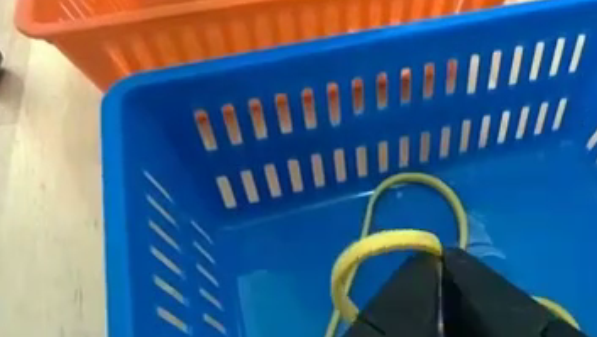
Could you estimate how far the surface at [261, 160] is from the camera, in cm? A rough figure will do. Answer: Close to 16 centimetres.
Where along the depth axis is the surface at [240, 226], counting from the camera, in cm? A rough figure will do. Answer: The depth is 17 centimetres.
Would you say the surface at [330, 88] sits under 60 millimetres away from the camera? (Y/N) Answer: N.
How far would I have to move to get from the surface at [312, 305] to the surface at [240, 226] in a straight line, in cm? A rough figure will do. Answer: Around 3 centimetres.
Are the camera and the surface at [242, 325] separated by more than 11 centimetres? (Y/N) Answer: Y.
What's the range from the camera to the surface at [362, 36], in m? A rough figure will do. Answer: The camera is 0.14 metres from the surface at [362, 36].
